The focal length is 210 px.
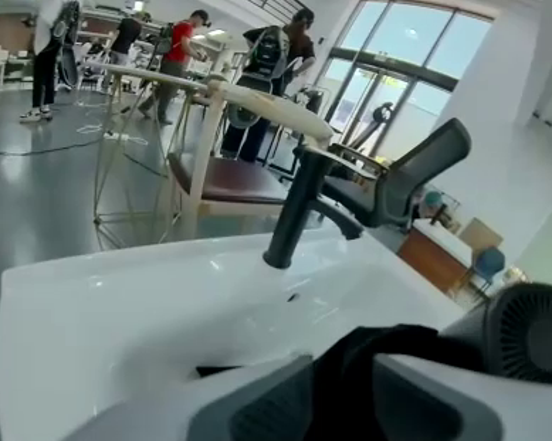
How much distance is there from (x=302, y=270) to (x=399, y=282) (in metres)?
0.25

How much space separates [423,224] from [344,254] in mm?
1086

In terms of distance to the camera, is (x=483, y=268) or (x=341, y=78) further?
(x=341, y=78)

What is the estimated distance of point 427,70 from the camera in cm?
317.9

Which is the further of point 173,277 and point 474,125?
point 474,125

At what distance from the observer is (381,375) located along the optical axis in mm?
68

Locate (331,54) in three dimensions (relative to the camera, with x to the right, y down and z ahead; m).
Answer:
(1.125, -4.229, 4.719)

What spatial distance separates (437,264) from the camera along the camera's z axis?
1.01m

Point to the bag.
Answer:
[362,438]

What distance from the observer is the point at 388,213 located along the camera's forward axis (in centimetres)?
94.0

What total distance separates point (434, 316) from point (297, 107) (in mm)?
591

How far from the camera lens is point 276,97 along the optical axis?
0.47 meters

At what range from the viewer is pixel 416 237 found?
111.3cm

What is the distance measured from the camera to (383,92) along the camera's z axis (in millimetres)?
3912

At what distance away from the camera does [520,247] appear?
6.503 ft

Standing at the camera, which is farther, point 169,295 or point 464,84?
point 464,84

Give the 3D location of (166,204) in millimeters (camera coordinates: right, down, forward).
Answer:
(-444, -70, 879)

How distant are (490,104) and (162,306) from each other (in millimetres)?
4504
